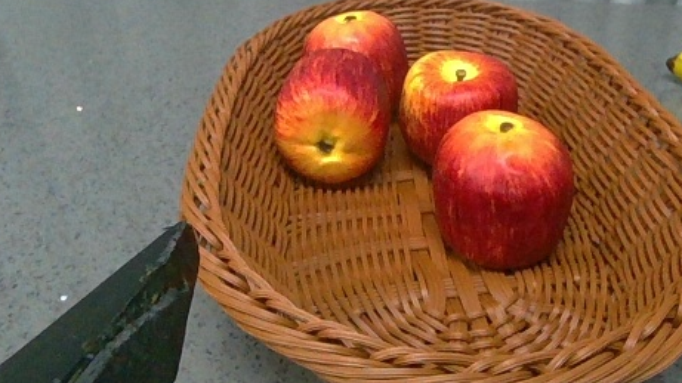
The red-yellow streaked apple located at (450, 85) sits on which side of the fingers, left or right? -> Right.
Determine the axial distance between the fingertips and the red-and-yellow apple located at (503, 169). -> 5.2 in.
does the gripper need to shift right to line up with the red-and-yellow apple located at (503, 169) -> Yes.
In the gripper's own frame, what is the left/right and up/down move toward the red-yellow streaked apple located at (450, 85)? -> Right: 1.2 in and down: 3.3 in.
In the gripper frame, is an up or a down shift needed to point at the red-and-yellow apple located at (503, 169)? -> Down.
